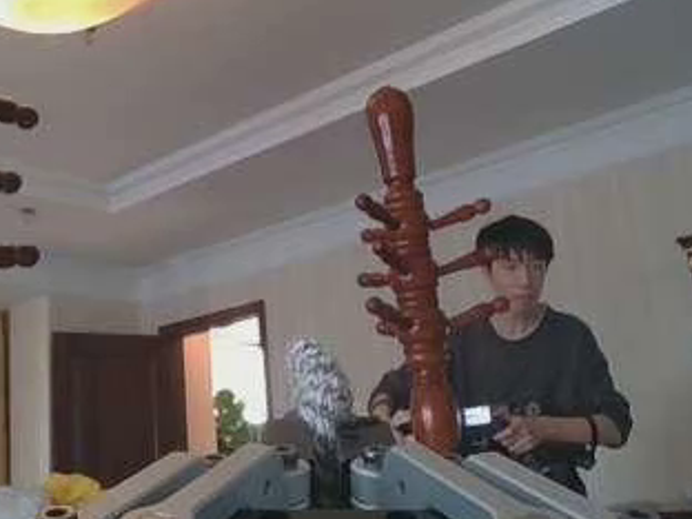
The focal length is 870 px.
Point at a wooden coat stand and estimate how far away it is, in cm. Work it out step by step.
Position in the image: (420, 322)
Opposite edges: (396, 90), (458, 439)
Apparent size = √((458 − 396)² + (439 − 90)²) = 354 px
Real size ≈ 63.5 cm
Distance from the camera = focal length × real size / apparent size = 870 × 63.5 / 354 = 156.1 cm
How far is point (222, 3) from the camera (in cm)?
291.0
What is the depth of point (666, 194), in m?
3.612
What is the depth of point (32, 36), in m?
3.026
